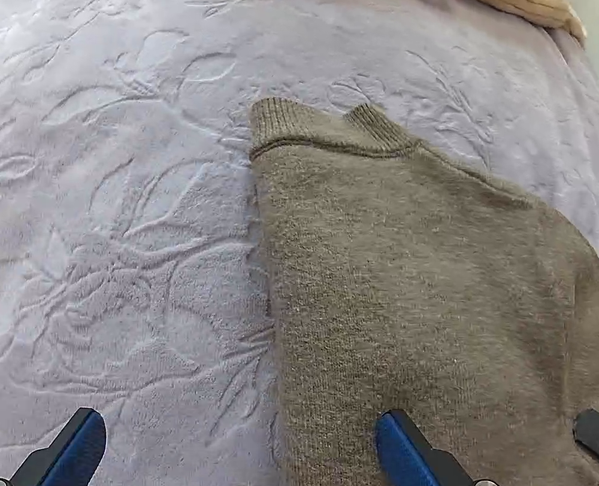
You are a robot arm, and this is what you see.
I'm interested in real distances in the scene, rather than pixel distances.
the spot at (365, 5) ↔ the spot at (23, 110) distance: 24 cm
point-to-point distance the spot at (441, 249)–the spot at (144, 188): 14 cm
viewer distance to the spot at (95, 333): 12 cm
